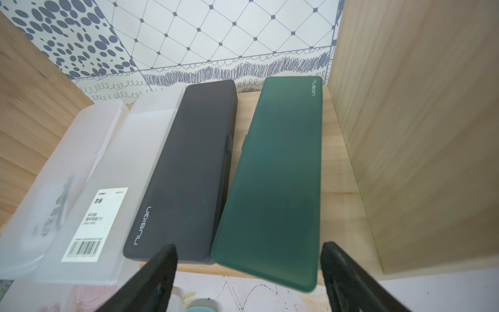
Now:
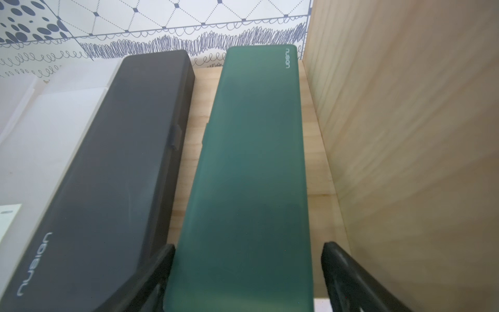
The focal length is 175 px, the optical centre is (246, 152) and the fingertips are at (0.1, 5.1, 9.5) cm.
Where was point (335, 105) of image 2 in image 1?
[356, 121]
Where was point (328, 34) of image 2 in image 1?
[349, 67]
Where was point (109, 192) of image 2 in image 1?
[186, 181]
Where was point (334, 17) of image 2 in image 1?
[354, 55]
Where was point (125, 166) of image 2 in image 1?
[196, 164]
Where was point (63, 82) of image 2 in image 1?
[144, 105]
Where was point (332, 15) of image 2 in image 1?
[352, 54]
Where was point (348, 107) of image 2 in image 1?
[366, 122]
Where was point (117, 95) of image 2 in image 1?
[185, 114]
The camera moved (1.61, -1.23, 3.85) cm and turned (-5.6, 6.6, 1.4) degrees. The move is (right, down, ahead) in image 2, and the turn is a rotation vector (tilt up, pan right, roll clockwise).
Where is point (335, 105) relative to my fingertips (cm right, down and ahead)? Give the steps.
In image 1: (356, 121)
Lens distortion: small
With the camera's turn undone = (356, 121) rotated by (5.6, -6.6, -1.4) degrees = (331, 103)
Shift in x = 331 - 335 = -4 px, too small to triangulate
Estimated depth ≈ 11.7 cm
Right of the camera ≈ 6.0 cm
Down from the camera ≈ -2.9 cm
From the fingertips = (right, down, depth) - fingertips = (6.0, -2.9, 11.7) - (0.1, 5.1, 9.5) = (5.9, -8.0, 2.2) cm
Between the fingers? no
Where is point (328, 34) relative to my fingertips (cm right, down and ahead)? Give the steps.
In image 1: (349, 67)
Lens distortion: small
With the camera's turn undone = (349, 67) rotated by (5.6, -6.6, -1.4) degrees = (326, 48)
Shift in y = 48 - 34 = 14 px
Pixels from centre = 48 - 152 = -104 px
Depth = (focal length * move down - pixels from centre * move ahead) / shift = (175 * (-1.23) - (-104) * 3.85) / 14 = (-215.25 - (-400.4)) / 14 = 185.15 / 14 = 13.2 cm
Right of the camera ≈ 6.2 cm
Down from the camera ≈ -8.3 cm
From the fingertips = (right, down, depth) - fingertips = (6.2, -8.3, 13.2) - (0.1, 5.1, 9.5) = (6.1, -13.4, 3.7) cm
Between the fingers? no
